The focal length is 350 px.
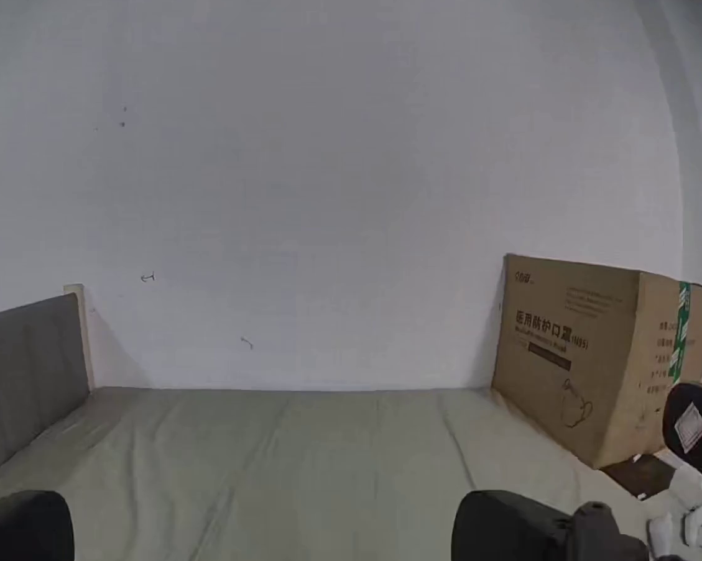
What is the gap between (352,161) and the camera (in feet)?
3.693

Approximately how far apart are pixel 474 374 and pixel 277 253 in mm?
841

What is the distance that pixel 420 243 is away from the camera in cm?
119.4

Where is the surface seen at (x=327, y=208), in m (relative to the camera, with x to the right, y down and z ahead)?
(-0.069, -0.230, 1.122)

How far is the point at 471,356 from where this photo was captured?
1269mm

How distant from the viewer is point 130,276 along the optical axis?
1002 mm

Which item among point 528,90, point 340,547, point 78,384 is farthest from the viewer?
point 528,90

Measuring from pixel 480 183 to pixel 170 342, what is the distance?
1.209m

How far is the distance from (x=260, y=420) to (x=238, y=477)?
0.913ft

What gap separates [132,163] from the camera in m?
0.974

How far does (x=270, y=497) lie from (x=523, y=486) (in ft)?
1.811

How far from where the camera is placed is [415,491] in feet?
2.078

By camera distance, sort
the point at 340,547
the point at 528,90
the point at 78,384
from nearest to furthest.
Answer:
the point at 340,547 < the point at 78,384 < the point at 528,90

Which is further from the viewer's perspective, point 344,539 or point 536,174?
point 536,174

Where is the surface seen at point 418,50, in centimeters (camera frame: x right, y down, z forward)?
(28.9, -83.5, 113.7)

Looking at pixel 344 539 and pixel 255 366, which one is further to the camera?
pixel 255 366

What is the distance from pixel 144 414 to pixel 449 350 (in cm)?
103.8

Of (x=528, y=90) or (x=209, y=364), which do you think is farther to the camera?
(x=528, y=90)

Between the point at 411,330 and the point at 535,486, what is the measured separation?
66.2 centimetres

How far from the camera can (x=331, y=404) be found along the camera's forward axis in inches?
41.14

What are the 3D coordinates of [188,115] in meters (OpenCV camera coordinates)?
(-0.492, -0.562, 1.002)

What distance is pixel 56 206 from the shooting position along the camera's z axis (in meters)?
0.920

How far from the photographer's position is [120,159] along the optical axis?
3.159 feet
